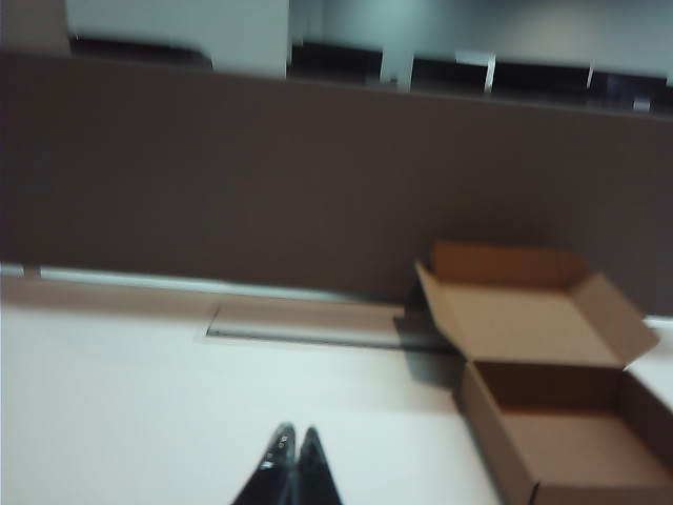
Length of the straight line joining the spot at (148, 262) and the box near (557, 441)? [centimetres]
63.3 cm
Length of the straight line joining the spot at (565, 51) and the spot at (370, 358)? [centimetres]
410.2 cm
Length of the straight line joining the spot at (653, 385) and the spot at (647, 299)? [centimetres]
20.0 cm
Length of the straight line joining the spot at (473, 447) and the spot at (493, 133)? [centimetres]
43.5 cm
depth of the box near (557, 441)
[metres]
0.538 m
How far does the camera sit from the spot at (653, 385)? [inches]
26.1 in
